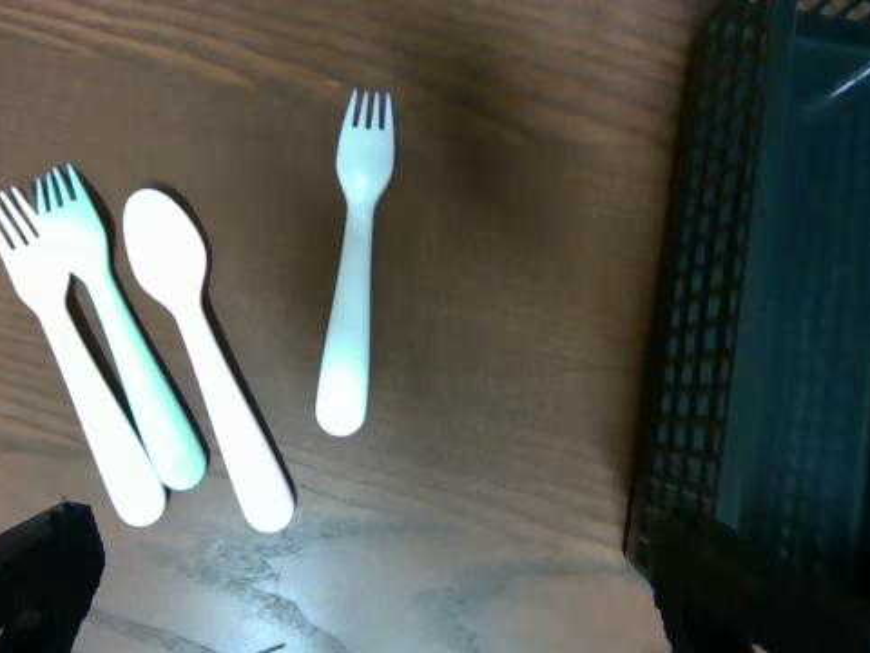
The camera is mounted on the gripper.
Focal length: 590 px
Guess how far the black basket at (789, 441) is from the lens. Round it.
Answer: roughly 0.26m
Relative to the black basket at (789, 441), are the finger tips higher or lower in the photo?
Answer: lower
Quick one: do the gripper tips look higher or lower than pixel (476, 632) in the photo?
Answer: higher
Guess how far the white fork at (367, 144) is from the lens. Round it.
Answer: roughly 0.27m
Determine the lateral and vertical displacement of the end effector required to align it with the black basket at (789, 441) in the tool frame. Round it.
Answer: right: 0.19m, then down: 0.09m
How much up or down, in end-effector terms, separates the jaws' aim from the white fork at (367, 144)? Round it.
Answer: up: 0.03m
